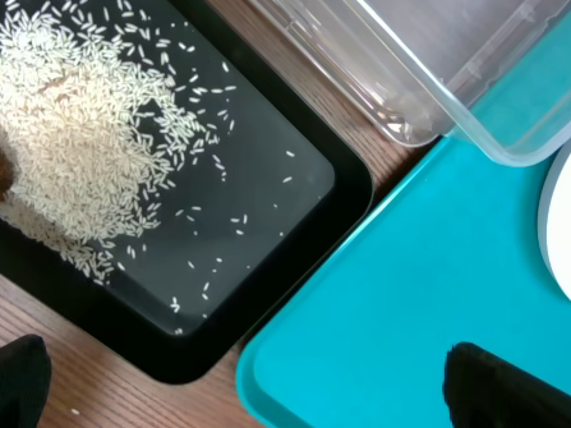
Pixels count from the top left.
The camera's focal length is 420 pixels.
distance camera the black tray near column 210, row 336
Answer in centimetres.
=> Somewhere near 28.8 centimetres.
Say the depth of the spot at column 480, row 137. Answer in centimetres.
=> Approximately 18.6 centimetres.
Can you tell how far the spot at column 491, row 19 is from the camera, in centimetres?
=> I'd estimate 27.4 centimetres.
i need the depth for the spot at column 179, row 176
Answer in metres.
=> Estimated at 0.261 metres.
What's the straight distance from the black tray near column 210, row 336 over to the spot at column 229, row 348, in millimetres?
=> Around 22 millimetres, point to point.
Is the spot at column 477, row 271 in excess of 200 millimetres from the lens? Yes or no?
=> Yes.
